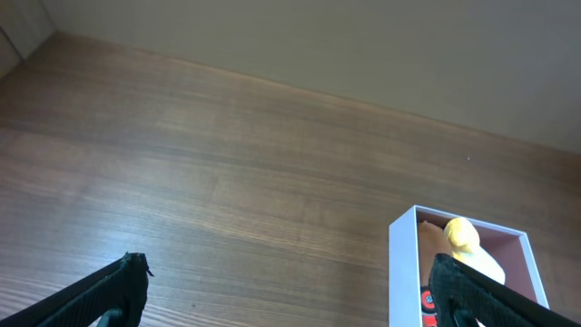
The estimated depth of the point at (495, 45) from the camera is 55.3 cm.
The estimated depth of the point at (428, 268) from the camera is 42.5 cm.
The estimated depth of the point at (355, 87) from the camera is 68.3 cm.
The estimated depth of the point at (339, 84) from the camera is 68.1 cm.
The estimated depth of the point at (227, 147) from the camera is 57.7 cm.
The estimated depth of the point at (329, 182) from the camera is 57.0 cm.
